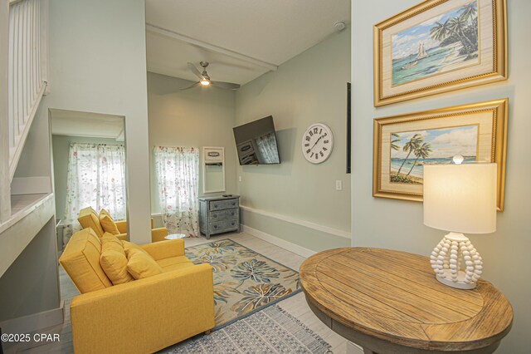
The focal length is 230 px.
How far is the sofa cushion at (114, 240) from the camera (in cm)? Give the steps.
Opposite edges: (100, 241), (122, 241)
Actual size ≈ 19.5 cm
Apparent size = 122 - 100 = 22 px
Distance from the camera = focal length × actual size / apparent size = 230 × 19.5 / 22 = 203.9 cm
